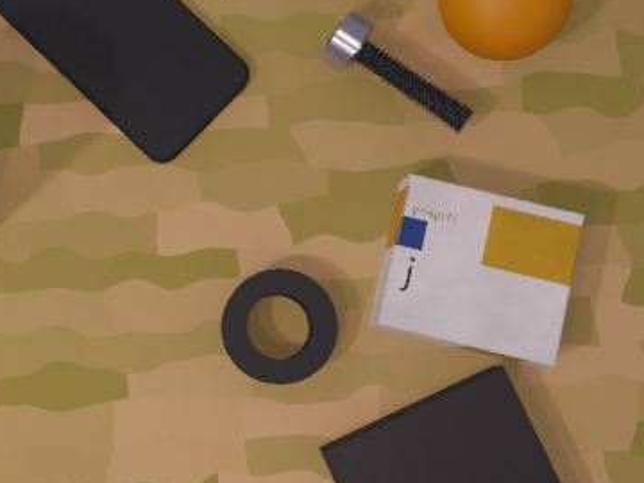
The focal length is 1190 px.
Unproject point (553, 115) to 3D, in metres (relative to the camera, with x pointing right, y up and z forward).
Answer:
(0.118, 0.065, 0.633)

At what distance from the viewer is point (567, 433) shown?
61.6 centimetres

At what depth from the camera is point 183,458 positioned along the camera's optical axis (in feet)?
1.938

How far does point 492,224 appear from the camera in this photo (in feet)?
1.940

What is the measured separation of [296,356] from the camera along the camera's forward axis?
22.99 inches

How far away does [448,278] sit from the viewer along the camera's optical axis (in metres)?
0.586

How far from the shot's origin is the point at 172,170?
0.606 m

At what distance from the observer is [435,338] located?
0.588 metres

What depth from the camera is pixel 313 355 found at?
58.5 cm

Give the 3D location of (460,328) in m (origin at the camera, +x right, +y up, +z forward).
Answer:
(0.065, -0.041, 0.584)

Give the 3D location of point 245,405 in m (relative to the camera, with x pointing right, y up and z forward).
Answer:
(-0.038, -0.081, 0.597)

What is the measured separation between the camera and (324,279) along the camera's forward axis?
60.9 centimetres
